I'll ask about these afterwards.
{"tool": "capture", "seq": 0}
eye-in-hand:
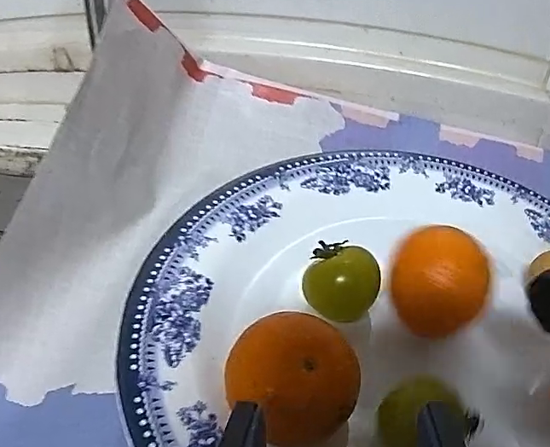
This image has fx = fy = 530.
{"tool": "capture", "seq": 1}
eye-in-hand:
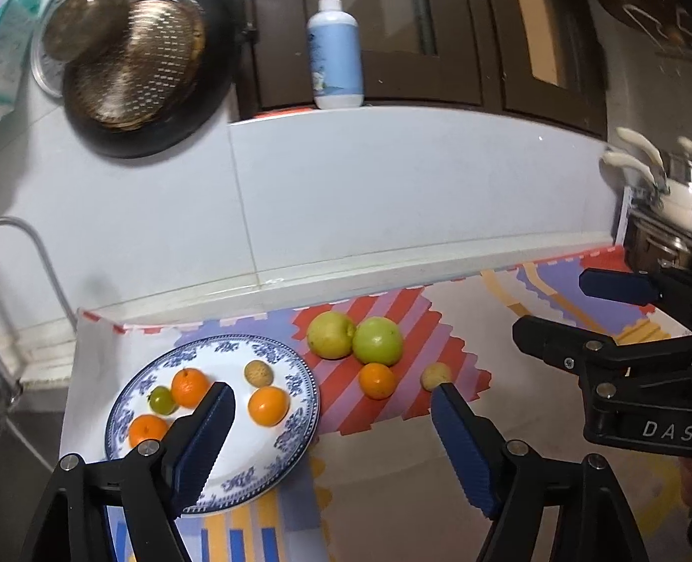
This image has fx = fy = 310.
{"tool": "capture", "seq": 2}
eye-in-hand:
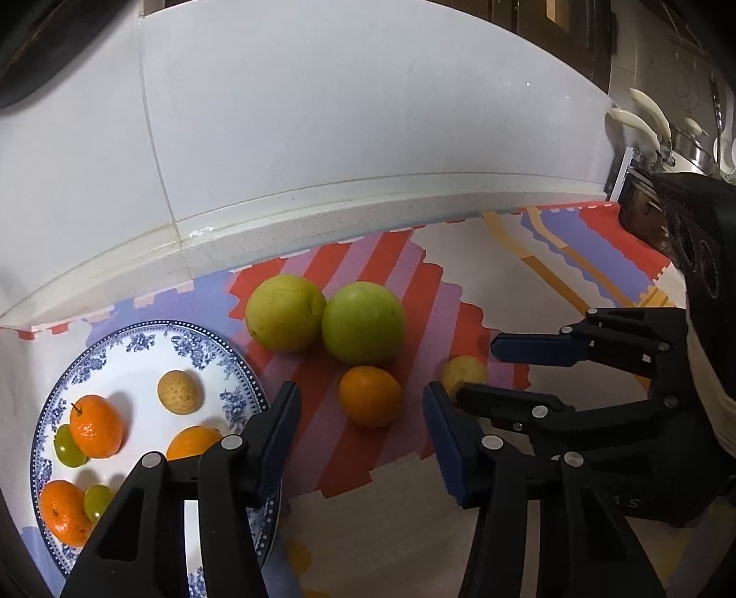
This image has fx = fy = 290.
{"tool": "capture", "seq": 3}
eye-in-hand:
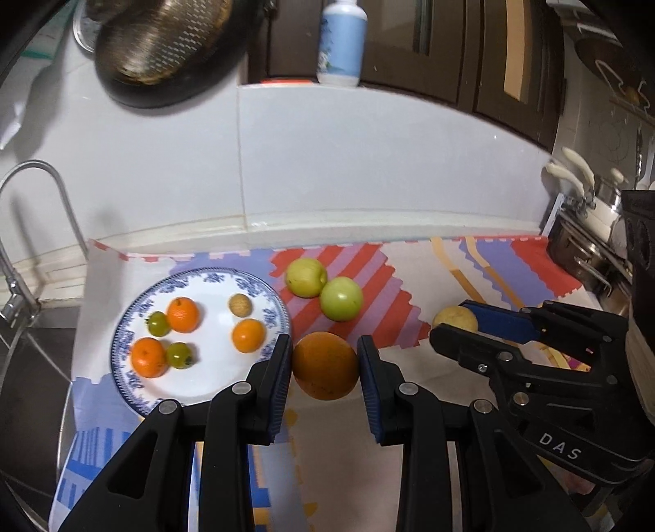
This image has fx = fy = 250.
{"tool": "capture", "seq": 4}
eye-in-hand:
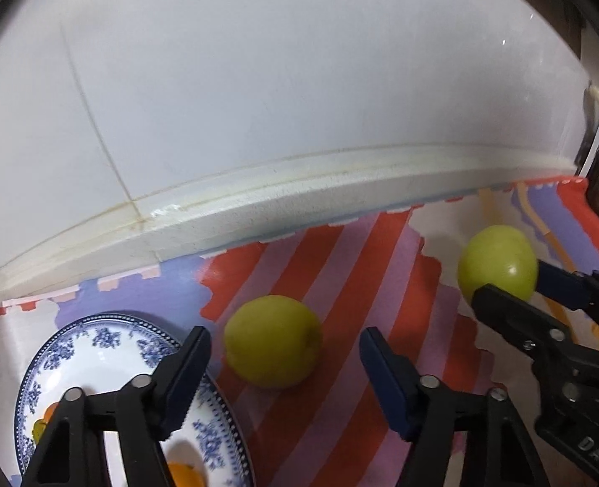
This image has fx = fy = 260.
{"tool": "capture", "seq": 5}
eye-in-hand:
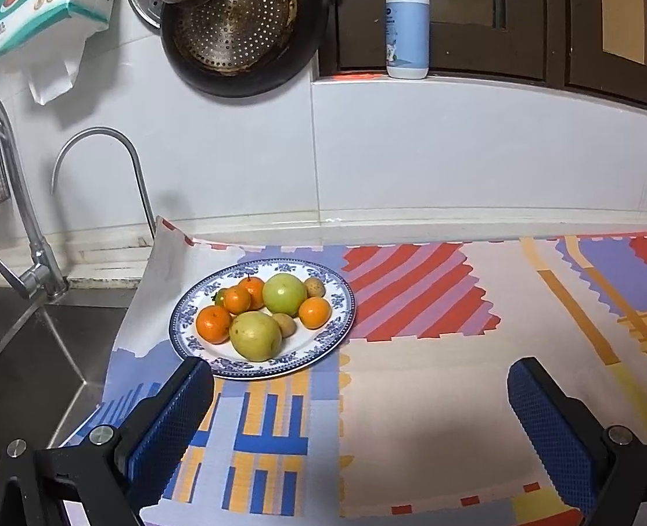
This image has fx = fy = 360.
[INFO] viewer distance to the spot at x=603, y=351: 12 in
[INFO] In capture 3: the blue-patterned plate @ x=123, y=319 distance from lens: 9 in
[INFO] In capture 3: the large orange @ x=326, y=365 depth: 4 in
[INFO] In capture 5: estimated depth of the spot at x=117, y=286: 21 in
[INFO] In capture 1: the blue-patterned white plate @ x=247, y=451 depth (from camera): 8 in
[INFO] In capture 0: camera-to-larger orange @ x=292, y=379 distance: 6 in
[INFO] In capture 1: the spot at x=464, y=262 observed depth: 16 in
